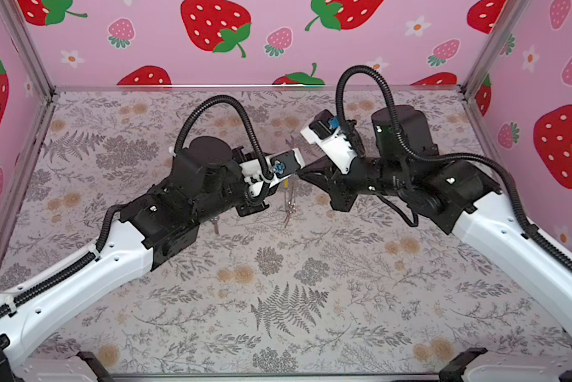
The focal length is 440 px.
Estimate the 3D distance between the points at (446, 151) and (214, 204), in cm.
74.9
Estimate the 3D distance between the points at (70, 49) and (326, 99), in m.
0.700
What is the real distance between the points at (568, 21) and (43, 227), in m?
1.195
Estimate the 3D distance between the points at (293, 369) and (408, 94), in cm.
78.0
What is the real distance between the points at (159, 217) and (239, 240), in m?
0.433
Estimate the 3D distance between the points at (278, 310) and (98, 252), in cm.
48.3
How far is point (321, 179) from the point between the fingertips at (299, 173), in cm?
4.0
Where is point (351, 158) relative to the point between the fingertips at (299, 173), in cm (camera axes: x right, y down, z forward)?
6.6, -3.1, -8.2
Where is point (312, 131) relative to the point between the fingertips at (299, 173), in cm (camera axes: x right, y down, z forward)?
0.6, -7.1, -9.6
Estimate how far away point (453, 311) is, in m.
0.863
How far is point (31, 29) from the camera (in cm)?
111.2
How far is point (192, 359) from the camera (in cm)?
80.9
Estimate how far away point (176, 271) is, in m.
0.914
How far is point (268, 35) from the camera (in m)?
1.154
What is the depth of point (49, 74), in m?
1.249
